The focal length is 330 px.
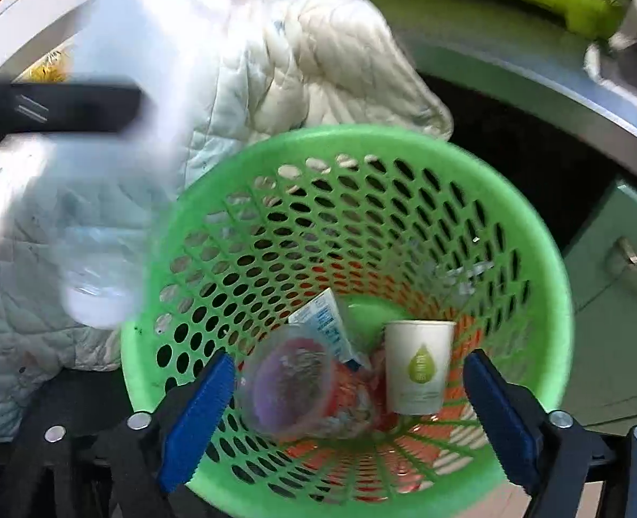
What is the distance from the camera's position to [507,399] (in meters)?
0.07

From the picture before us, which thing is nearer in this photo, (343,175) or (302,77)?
(343,175)

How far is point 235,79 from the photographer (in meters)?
0.25

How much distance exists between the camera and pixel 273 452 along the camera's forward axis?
0.22 meters

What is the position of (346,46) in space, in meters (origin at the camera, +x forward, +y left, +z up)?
(0.247, -0.021, 0.188)

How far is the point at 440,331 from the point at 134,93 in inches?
10.45

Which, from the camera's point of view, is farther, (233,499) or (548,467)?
(233,499)

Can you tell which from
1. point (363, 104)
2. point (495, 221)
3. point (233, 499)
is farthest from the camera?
point (363, 104)

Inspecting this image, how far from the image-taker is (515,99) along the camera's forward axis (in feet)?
0.64

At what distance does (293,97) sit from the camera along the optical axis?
310 mm

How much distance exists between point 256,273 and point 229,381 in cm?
21.0

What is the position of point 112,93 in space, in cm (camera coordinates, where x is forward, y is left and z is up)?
(7.4, 6.2, 4.9)

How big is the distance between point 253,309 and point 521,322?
0.25 meters

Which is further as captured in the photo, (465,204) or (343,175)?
(343,175)

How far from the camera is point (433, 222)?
0.867 feet

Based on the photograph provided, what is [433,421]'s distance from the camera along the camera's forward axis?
0.852ft

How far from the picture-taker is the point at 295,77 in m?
0.29

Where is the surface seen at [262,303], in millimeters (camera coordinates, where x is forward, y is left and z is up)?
(337, 59, -45)

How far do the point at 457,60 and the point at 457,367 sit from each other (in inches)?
10.37

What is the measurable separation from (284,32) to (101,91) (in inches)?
9.72

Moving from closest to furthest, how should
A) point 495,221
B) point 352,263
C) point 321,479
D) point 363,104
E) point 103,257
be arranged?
point 321,479 < point 495,221 < point 103,257 < point 363,104 < point 352,263

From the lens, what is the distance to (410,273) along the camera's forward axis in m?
0.34

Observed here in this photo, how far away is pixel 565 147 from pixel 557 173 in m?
0.03
